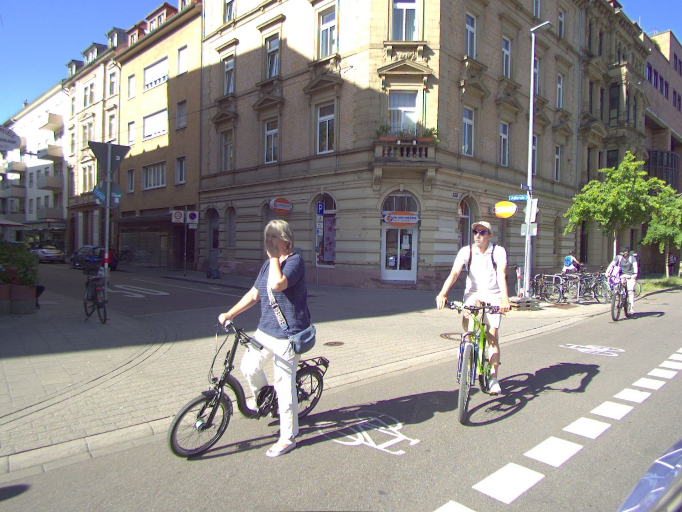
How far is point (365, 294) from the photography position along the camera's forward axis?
14.4 metres

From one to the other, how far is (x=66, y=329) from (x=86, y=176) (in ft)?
104

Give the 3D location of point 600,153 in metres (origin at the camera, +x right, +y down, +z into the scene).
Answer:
(16.05, -6.08, 26.56)

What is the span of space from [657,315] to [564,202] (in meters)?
13.6

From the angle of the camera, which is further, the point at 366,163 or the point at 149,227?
the point at 149,227

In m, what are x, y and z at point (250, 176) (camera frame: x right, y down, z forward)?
(-4.49, -3.78, 20.80)

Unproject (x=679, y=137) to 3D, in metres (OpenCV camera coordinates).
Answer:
(33.87, -11.44, 43.19)

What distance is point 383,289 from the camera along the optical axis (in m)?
15.5

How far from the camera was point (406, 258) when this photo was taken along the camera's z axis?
70.3ft

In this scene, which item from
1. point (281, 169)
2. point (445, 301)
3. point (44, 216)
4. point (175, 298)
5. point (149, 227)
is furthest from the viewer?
point (44, 216)

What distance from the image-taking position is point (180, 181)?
2543 cm

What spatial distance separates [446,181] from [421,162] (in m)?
1.82

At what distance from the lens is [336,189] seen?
17260mm

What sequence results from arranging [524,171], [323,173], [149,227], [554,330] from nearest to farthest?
[554,330] < [323,173] < [524,171] < [149,227]

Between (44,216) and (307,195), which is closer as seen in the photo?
(307,195)

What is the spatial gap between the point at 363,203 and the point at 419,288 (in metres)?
3.77

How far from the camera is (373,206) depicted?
16.2 meters

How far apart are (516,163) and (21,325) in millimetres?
19609

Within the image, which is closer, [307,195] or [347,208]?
[347,208]

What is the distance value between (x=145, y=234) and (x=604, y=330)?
26.7 meters

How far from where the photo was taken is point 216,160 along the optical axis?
22.8 m

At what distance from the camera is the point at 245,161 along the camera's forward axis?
69.3 feet

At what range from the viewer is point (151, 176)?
27685 millimetres
